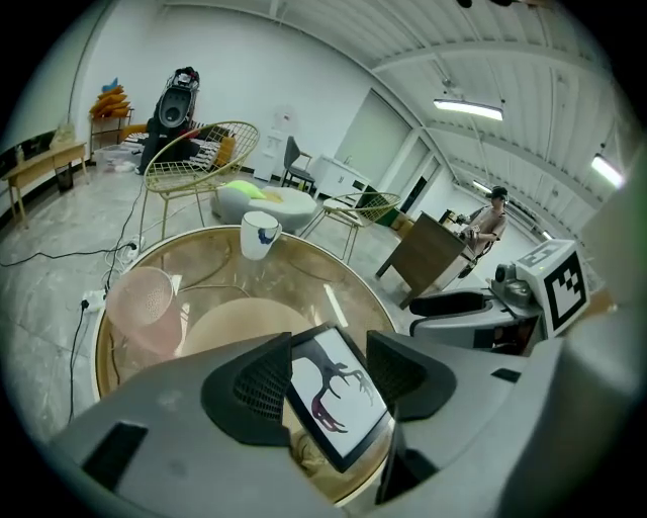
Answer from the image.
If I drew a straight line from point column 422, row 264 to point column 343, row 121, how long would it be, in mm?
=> Straight line: 2879 millimetres.
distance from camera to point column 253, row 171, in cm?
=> It's roughly 237.1 centimetres from the lens.
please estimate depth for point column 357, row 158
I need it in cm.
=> Maybe 297.1 centimetres.
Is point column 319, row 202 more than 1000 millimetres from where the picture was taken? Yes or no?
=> Yes.
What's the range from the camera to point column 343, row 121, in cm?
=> About 226.5 centimetres from the camera.
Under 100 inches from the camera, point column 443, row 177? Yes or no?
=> No.
